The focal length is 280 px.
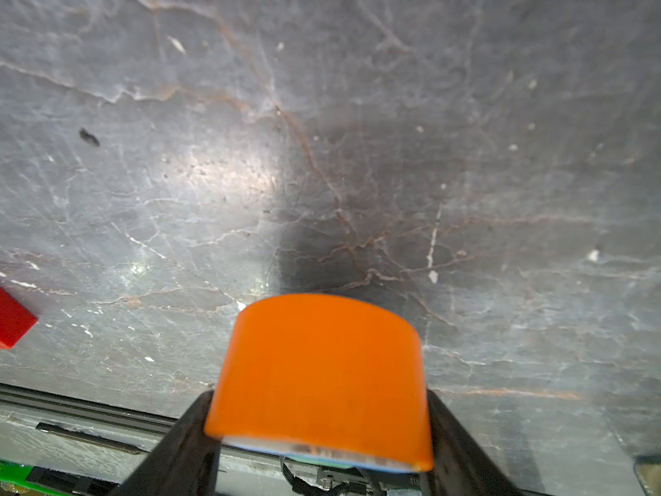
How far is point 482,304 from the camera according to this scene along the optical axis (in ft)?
0.37

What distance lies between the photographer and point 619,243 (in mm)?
90

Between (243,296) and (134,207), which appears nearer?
(134,207)

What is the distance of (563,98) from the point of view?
6.7 centimetres

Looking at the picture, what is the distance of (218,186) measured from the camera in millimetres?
91

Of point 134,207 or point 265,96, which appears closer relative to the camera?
point 265,96

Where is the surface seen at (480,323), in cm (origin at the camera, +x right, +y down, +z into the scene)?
(6.3, 3.0, 12.1)

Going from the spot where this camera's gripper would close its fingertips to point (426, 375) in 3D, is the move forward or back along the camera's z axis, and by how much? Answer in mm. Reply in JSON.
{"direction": "forward", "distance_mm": 59}

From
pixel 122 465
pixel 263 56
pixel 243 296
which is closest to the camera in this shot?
pixel 263 56

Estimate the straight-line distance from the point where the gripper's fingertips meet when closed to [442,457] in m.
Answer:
0.04

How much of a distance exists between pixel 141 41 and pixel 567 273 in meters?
0.14

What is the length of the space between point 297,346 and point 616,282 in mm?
112

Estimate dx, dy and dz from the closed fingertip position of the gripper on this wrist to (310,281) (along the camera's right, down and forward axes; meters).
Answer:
(-0.005, -0.038, 0.020)

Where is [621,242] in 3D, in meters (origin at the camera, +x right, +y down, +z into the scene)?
(0.090, -0.001, 0.090)

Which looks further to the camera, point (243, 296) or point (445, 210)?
point (243, 296)

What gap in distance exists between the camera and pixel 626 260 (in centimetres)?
9.4

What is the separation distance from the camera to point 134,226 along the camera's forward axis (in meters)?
0.11

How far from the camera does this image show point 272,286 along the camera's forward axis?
0.12 m

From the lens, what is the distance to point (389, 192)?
0.09 m

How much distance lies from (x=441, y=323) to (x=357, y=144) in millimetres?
85

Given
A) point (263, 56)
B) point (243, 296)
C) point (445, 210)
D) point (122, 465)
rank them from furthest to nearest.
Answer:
point (122, 465) > point (243, 296) > point (445, 210) > point (263, 56)

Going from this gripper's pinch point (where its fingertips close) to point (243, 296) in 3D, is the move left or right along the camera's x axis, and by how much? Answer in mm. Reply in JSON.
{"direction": "left", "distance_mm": 36}

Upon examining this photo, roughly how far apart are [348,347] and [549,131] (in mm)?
71

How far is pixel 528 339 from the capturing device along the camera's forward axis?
12.5cm

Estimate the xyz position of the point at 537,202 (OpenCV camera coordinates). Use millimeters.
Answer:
(60, -12, 84)

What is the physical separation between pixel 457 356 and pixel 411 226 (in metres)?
0.08
